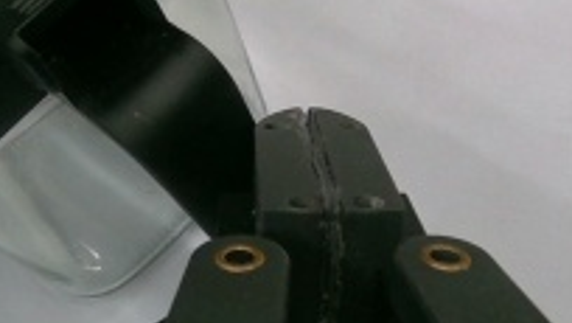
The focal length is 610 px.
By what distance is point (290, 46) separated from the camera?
0.594 feet

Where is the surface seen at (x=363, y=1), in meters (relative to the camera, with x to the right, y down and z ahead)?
(0.023, -0.049, 0.185)

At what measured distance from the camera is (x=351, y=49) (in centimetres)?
17.6

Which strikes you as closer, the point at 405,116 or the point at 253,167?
the point at 253,167

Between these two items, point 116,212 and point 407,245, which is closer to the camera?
point 407,245

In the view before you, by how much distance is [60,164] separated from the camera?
0.110 metres

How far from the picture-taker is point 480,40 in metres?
0.169

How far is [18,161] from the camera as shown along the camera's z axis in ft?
0.340

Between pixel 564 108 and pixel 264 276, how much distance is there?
0.115 meters

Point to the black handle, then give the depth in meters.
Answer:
(166, 102), 0.087 meters

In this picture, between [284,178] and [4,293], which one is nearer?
[284,178]

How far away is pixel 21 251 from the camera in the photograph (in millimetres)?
126

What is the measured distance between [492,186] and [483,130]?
0.052ft

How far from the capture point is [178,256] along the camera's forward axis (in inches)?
6.05

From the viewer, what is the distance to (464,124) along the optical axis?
0.157 m

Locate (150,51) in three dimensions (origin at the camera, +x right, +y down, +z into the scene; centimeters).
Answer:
(-2.0, -1.6, 8.8)

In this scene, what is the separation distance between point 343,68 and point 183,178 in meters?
0.092

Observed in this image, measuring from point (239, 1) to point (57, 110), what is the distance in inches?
4.18
